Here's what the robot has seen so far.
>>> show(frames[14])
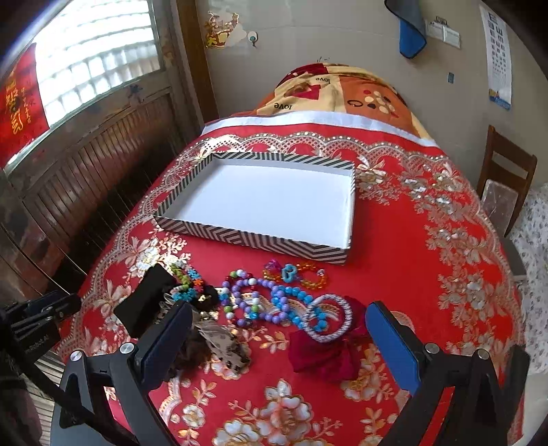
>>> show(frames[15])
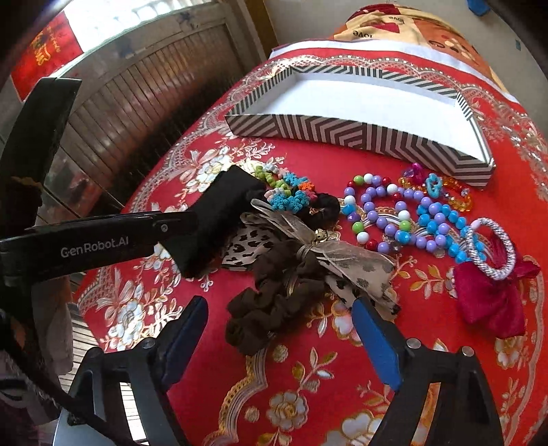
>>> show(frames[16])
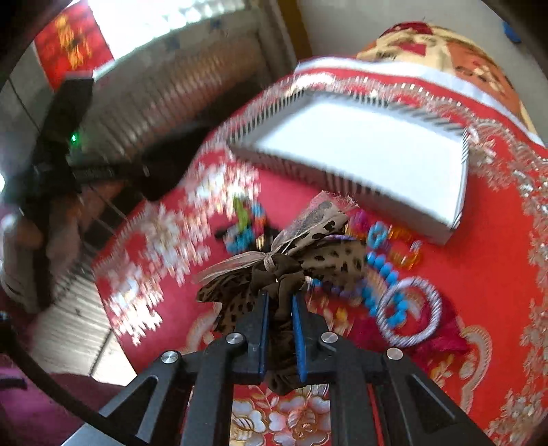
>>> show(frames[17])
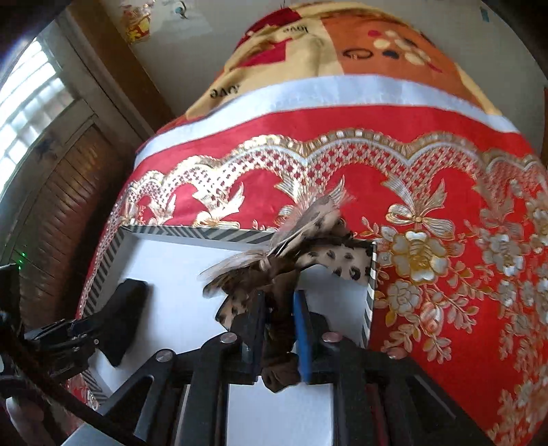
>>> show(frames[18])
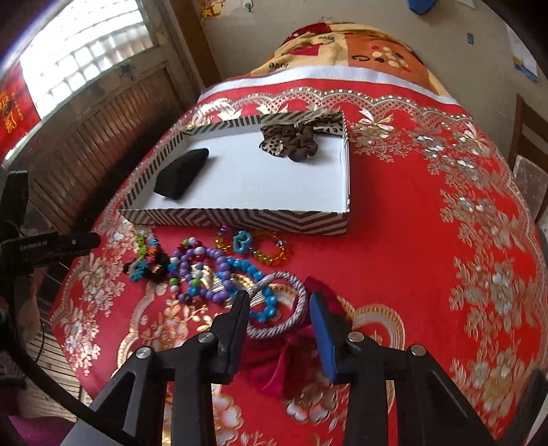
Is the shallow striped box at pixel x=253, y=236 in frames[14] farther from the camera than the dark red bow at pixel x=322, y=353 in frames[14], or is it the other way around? The shallow striped box is the more distant one.
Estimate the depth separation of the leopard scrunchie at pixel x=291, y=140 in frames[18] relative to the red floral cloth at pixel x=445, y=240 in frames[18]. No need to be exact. About 10 cm further away.
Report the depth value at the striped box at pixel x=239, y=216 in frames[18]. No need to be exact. The camera is 21 cm from the striped box at pixel x=239, y=216 in frames[18].
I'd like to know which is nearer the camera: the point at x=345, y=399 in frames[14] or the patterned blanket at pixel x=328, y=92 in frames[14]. The point at x=345, y=399 in frames[14] is closer to the camera.
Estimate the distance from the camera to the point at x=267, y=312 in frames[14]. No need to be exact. Depth: 24 cm.
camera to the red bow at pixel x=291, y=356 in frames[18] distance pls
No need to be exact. It's roughly 14 cm from the lens.
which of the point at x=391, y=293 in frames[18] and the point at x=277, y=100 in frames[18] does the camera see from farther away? The point at x=277, y=100 in frames[18] is more distant.
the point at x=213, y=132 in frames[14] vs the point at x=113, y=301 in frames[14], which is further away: The farther one is the point at x=213, y=132 in frames[14].
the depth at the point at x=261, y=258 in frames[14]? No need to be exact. 30 cm, roughly.
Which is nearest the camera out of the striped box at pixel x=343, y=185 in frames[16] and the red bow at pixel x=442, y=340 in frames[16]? The red bow, I think.
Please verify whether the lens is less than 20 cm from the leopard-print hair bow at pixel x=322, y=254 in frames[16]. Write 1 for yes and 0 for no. 1
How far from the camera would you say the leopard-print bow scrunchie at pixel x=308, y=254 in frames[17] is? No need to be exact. Estimated at 13 cm.
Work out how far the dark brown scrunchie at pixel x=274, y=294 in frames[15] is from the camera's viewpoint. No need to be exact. That's 13 cm.
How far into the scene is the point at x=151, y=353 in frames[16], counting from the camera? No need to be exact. I'd estimate 19 cm.
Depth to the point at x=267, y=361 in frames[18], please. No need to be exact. I'd estimate 14 cm.
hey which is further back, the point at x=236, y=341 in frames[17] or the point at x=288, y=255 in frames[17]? The point at x=288, y=255 in frames[17], by depth.
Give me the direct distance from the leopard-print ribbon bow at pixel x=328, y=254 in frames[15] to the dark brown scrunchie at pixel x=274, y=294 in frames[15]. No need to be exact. About 4 cm, straight-line.
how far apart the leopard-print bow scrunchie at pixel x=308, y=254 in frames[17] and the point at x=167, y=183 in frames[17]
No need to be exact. Close to 25 cm.
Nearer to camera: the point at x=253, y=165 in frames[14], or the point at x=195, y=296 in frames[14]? The point at x=195, y=296 in frames[14], I think.
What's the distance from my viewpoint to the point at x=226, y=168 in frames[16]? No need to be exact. Somewhere near 32 cm.
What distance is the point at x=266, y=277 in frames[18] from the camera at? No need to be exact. It's roughly 18 cm from the lens.
